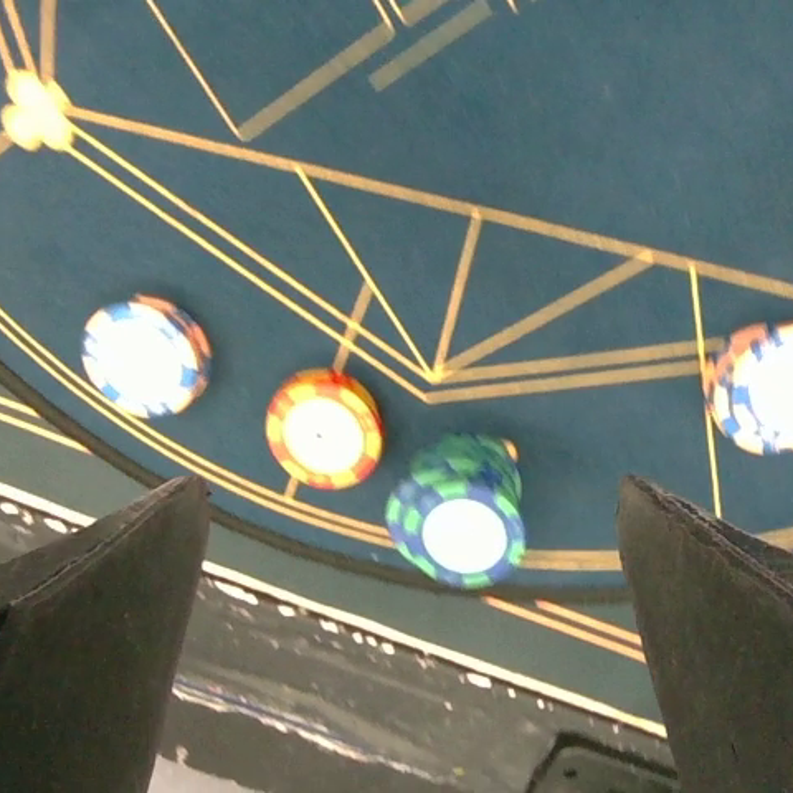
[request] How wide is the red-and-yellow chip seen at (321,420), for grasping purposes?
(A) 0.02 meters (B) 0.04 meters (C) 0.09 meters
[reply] (B)
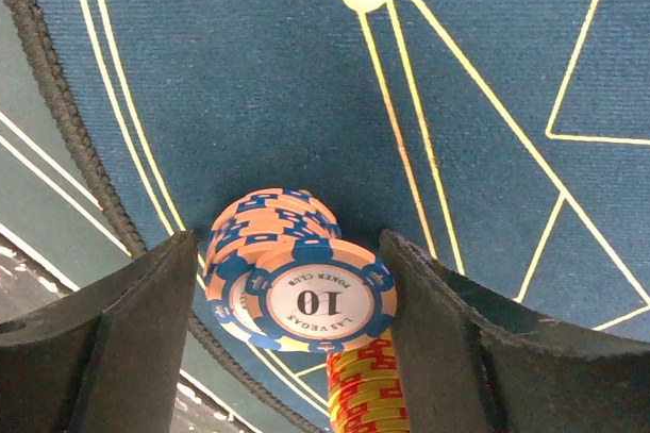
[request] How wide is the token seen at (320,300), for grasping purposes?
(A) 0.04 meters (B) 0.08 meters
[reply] (A)
